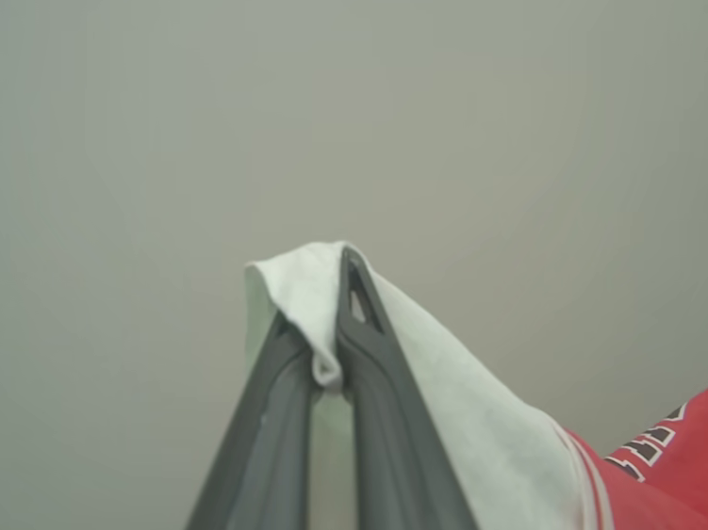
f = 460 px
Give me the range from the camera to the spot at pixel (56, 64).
0.301 meters

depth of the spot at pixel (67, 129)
0.309 meters

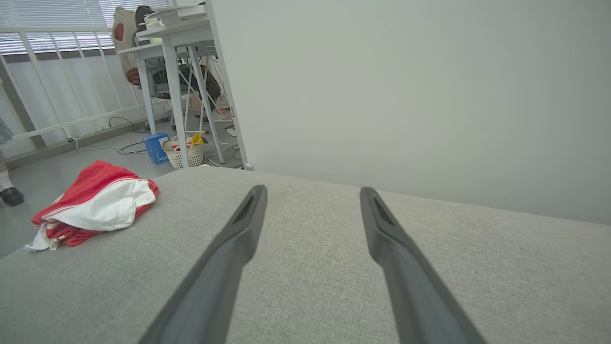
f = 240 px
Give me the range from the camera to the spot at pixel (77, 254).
0.344 meters

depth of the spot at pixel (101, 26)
2.441 meters

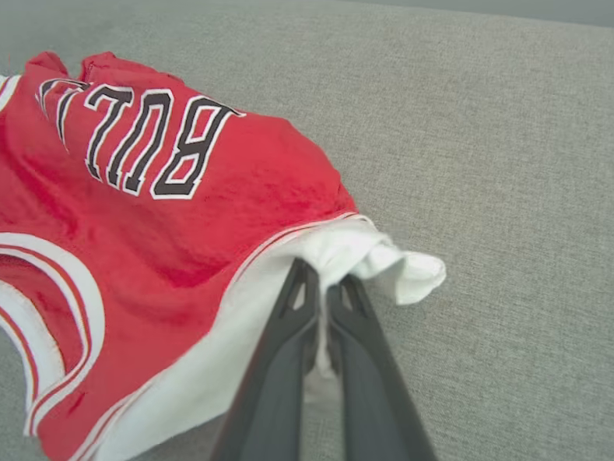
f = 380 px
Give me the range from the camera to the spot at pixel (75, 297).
0.219 meters

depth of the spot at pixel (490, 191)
0.229 meters

